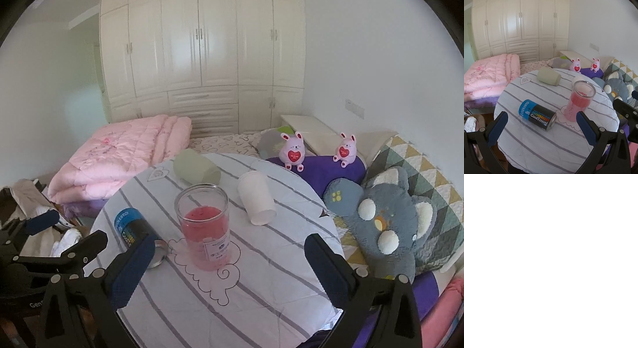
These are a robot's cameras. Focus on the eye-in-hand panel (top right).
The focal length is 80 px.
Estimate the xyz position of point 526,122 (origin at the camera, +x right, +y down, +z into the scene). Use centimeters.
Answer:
(-8.1, 12.1, 25.6)

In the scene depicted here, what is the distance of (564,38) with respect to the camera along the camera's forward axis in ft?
6.197

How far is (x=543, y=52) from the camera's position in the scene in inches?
77.54

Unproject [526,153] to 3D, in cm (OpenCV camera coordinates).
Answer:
(-6.5, 19.4, 17.1)

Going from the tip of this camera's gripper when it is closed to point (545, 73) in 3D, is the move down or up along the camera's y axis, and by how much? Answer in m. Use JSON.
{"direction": "up", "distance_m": 0.103}

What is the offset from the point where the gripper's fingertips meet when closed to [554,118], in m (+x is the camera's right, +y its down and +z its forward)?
(0.027, 0.054, 0.097)

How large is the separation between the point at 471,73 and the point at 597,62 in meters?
1.656

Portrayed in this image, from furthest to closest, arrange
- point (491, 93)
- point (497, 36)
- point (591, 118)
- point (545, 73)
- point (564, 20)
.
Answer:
point (564, 20) → point (497, 36) → point (491, 93) → point (545, 73) → point (591, 118)

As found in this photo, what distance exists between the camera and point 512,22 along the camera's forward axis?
124.7 centimetres

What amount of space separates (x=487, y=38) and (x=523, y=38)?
88.2 centimetres

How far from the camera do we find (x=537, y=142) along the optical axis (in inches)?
8.10

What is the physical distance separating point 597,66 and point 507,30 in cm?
187.7

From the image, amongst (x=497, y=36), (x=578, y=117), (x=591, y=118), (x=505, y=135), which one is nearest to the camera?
(x=578, y=117)

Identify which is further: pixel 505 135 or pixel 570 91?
pixel 570 91

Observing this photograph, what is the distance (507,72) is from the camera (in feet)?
2.905

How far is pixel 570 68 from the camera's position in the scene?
2.635ft

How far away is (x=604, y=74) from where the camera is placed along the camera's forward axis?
2.950 ft

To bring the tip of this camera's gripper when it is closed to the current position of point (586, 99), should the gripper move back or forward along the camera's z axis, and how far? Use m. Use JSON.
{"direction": "forward", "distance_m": 0.072}

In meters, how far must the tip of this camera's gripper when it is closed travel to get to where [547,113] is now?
0.106

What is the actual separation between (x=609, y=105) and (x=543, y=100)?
1.086 feet

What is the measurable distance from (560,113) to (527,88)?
0.640 ft

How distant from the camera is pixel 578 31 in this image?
1.460 meters

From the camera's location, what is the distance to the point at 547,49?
1.957 meters

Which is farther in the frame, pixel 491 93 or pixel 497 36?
pixel 497 36

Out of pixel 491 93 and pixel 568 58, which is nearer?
pixel 491 93

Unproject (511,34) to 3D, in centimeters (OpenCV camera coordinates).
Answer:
(-85.0, -119.6, 142.6)

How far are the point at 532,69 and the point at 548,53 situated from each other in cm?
90.8
